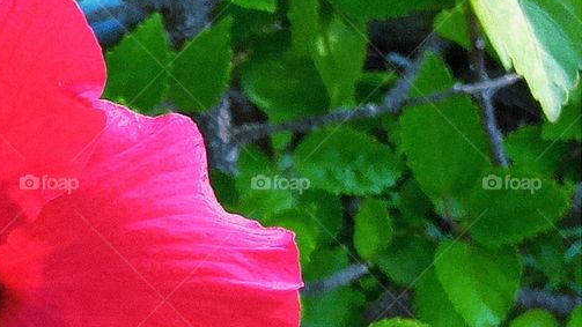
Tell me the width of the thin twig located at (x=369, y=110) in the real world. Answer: 0.004 m
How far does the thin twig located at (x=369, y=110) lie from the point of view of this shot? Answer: 0.563 m
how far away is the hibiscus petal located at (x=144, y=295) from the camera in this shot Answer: 0.362 m
